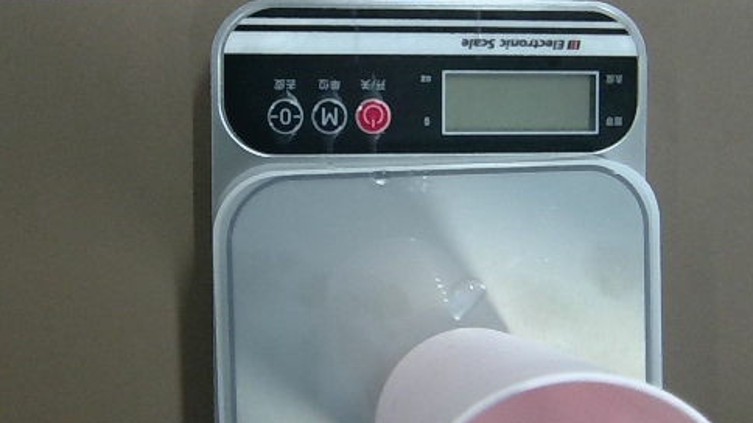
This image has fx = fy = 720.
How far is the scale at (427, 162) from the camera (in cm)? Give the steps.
Actual size ~ 14.4 cm
Opposite edges: (213, 259), (658, 252)
Apparent size = sqrt((658 - 213)**2 + (259 - 252)**2) = 445 px
Distance from the camera = focal length * actual size / apparent size = 720 * 14.4 / 445 = 23.3 cm
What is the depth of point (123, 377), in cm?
25.7
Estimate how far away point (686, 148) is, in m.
0.275
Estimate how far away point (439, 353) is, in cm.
21.4
